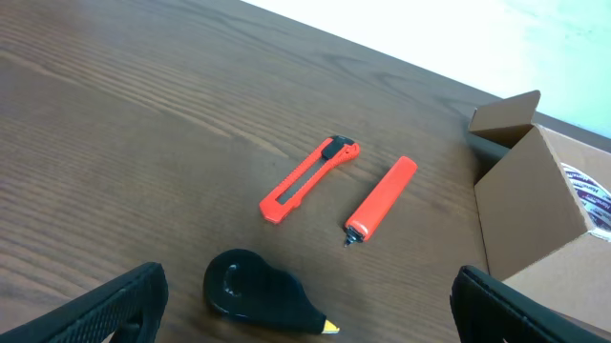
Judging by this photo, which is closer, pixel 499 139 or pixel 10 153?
pixel 10 153

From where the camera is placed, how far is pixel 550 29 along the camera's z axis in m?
0.501

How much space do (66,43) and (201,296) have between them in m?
0.335

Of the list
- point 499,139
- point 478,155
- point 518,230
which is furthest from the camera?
point 478,155

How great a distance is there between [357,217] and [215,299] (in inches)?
4.88

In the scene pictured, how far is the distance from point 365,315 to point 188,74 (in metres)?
0.321

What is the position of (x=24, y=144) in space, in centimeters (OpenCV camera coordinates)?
(-23.0, -2.3, 24.8)

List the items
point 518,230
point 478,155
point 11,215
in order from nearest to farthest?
1. point 11,215
2. point 518,230
3. point 478,155

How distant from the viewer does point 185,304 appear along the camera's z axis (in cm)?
20.3

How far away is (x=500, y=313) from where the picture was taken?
0.237 feet

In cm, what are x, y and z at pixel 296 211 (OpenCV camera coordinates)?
(-1.1, 3.5, 27.7)

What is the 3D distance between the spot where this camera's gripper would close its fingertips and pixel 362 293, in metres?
0.165

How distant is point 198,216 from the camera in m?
0.248

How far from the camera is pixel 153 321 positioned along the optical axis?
0.091m

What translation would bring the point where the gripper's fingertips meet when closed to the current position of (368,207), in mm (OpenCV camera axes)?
(51, -4, 167)

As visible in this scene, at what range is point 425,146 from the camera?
1.322 ft

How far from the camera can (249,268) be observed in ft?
0.698

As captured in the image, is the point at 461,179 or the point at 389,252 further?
the point at 461,179

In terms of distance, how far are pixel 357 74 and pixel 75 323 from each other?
0.478 metres

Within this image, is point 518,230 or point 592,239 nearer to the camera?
point 592,239

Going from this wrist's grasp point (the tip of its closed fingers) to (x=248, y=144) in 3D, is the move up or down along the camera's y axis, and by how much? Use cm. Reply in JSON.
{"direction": "up", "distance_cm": 6.2}

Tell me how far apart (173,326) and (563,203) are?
0.966 feet

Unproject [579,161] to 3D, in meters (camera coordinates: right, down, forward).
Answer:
(0.276, -0.011, 0.311)

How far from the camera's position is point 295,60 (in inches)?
18.14

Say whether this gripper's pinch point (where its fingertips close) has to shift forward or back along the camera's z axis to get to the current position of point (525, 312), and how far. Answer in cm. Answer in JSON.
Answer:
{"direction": "back", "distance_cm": 3.0}

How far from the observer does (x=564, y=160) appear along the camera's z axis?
1.008 feet

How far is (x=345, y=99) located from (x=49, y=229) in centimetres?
34.3
